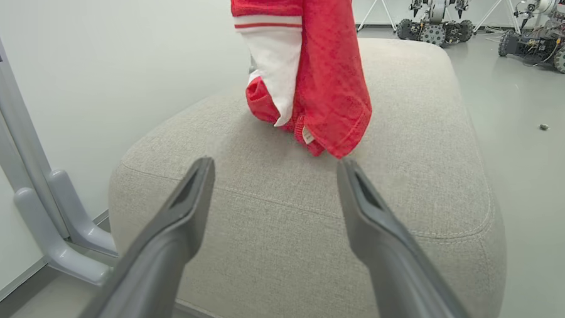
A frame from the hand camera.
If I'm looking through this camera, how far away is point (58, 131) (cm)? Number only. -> 60.7
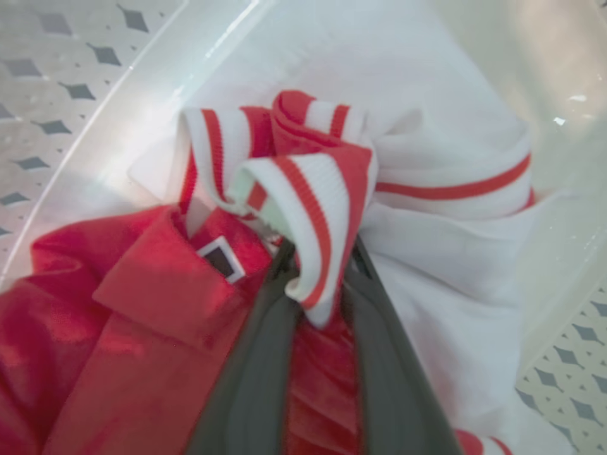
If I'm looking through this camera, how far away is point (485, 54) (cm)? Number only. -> 12.0
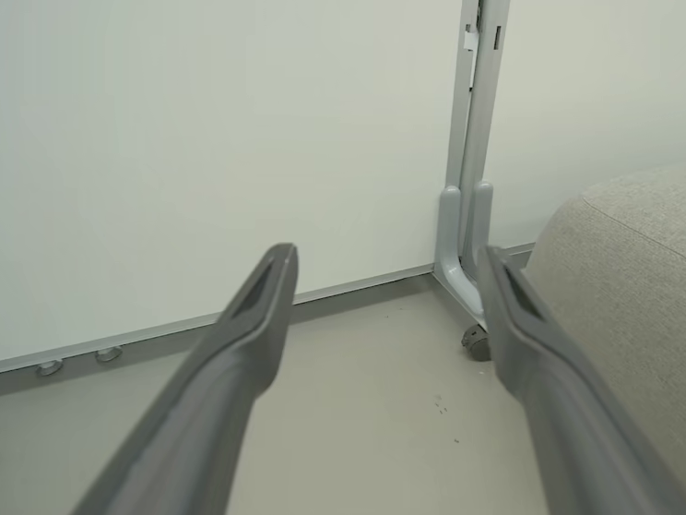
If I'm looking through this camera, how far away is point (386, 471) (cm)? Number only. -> 60.2
